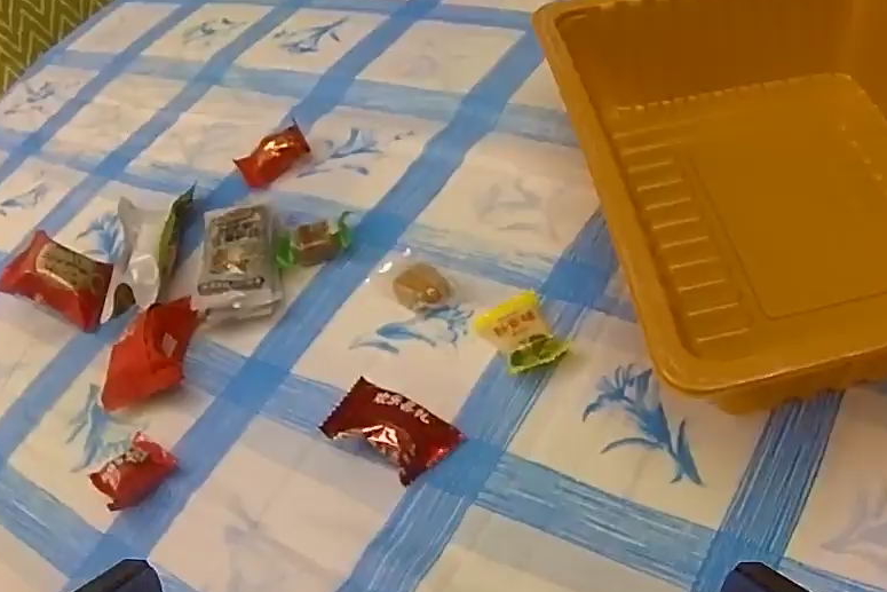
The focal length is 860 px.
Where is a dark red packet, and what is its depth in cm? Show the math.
Pixel: (395, 432)
Edge pixels: (340, 400), (440, 461)
Span in pixels = √((440 − 340)² + (461 − 400)²) = 117 px
Actual span ≈ 5.1 cm
Depth = focal length × actual span ÷ span in pixels = 860 × 5.1 ÷ 117 = 37.5 cm
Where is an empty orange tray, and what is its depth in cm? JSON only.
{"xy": [833, 168], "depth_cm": 41.3}
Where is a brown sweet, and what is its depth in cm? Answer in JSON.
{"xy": [418, 289], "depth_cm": 41.1}
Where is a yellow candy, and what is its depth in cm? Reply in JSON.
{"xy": [524, 334], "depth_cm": 37.7}
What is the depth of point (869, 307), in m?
0.356
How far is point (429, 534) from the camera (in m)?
0.337
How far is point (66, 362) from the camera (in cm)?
44.9
